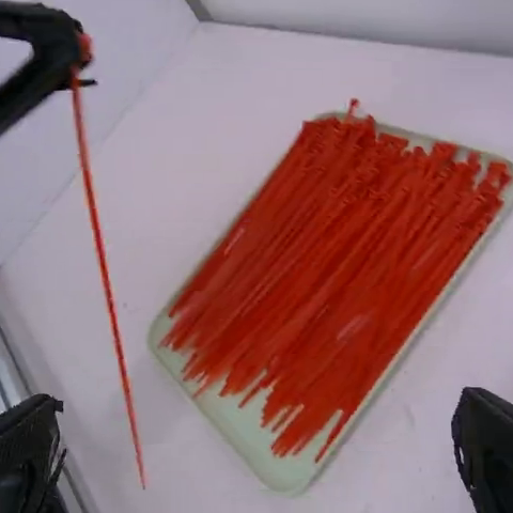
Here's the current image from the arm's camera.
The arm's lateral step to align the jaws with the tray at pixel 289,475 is 2.8 cm to the right.
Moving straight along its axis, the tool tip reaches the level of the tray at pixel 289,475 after 17.9 cm.
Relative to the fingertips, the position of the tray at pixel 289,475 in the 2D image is lower.
